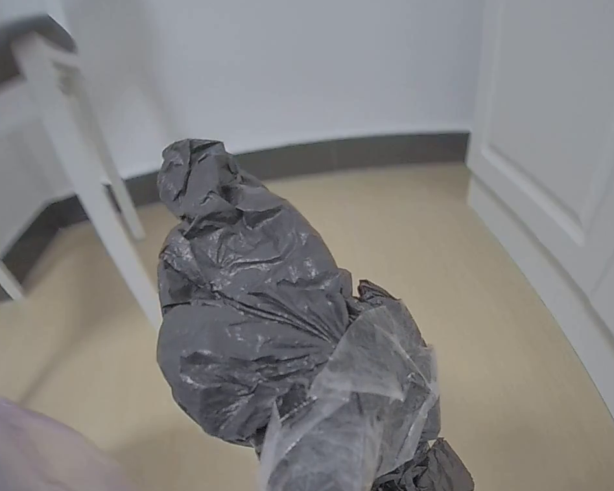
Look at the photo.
How far into the scene is pixel (430,241), counting from the camera (mm)? Digits only. 611
How far into the scene is pixel (100,251), counting from the camera (mm)? Digits only. 728
How far into the scene is pixel (275,76), counting from the camera (mm)? Digits only. 739
How far into the scene is pixel (57,398), counting from the camera (mm)? Digits only. 403
How far into the scene is pixel (148,458), counting from the camera (mm)? Digits only. 322
How far into the scene is pixel (475,291), counting from the camera (mm)? Digits only. 496
